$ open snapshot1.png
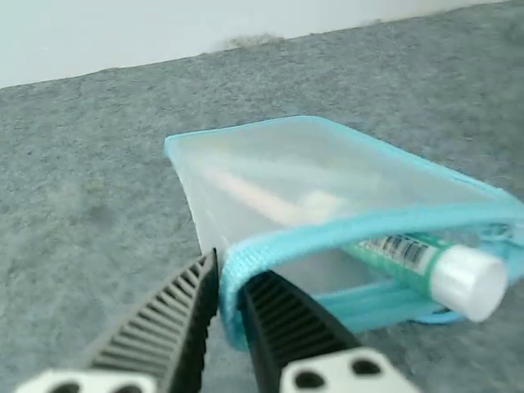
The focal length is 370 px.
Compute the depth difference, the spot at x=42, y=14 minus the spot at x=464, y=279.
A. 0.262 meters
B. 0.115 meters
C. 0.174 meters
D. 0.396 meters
A.
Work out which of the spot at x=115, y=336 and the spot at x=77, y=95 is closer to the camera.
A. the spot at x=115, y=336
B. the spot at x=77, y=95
A.
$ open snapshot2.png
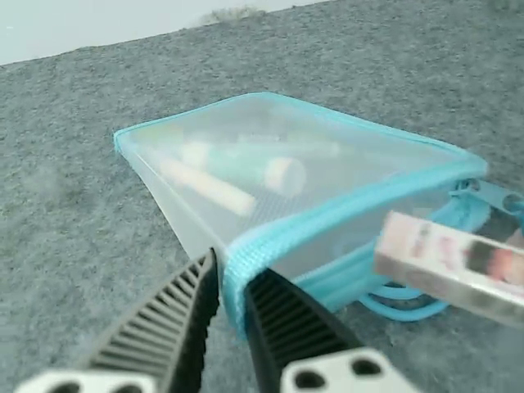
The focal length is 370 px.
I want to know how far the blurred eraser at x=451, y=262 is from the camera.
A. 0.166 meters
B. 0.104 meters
B.
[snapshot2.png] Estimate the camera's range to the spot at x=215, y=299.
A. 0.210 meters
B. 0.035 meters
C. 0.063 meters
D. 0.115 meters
D.
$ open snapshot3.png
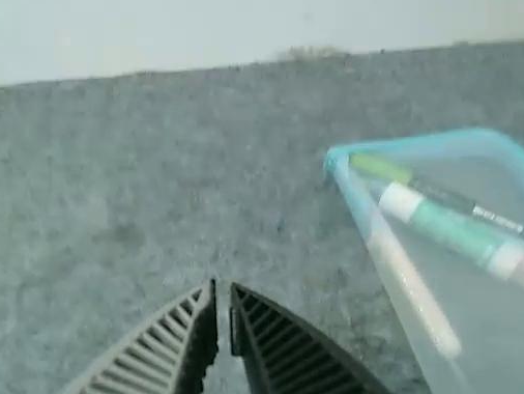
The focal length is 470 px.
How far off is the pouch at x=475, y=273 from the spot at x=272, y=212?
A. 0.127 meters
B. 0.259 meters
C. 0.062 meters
A.
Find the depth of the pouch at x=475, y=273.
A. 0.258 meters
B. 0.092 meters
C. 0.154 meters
A.
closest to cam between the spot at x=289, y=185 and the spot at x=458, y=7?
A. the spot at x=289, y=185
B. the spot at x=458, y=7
A.
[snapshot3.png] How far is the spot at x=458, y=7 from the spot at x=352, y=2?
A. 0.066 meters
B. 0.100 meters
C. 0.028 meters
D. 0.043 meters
B.
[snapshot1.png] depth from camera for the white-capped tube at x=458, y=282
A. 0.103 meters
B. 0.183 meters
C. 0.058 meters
A.
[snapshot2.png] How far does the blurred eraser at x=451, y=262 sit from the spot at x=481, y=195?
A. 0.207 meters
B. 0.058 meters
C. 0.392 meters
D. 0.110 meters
B.
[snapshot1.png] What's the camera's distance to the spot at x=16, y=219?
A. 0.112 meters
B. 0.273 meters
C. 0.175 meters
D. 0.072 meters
B.
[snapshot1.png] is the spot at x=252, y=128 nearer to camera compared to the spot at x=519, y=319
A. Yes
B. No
B.
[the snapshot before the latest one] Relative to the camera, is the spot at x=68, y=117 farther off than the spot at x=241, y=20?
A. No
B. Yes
A.
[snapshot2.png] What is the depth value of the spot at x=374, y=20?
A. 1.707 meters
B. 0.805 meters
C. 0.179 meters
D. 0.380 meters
D.
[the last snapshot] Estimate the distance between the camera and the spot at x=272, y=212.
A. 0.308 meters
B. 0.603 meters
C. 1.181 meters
A.
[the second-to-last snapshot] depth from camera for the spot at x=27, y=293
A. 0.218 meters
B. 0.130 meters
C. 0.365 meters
A.
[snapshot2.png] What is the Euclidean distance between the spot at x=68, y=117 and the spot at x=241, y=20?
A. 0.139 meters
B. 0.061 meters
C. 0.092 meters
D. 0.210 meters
D.
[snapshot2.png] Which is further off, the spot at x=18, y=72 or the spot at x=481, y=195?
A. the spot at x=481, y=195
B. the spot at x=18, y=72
B.
